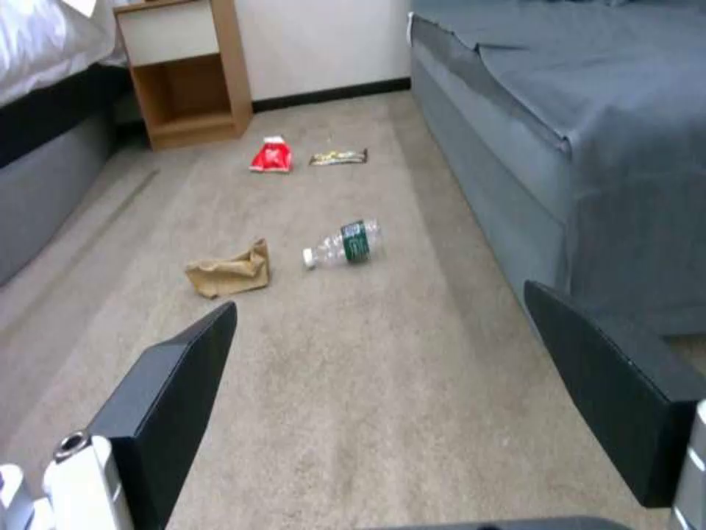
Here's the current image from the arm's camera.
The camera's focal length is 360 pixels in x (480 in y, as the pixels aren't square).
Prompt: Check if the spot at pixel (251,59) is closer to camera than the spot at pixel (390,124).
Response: no

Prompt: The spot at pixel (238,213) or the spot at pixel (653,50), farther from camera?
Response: spot at pixel (238,213)

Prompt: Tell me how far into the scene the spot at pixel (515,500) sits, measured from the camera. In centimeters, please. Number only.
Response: 43.3

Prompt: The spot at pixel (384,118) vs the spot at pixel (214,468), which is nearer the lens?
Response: spot at pixel (214,468)

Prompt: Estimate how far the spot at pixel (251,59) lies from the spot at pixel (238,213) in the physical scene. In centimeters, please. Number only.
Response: 96.1

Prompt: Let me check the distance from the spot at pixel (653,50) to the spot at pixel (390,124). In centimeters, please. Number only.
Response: 101.9

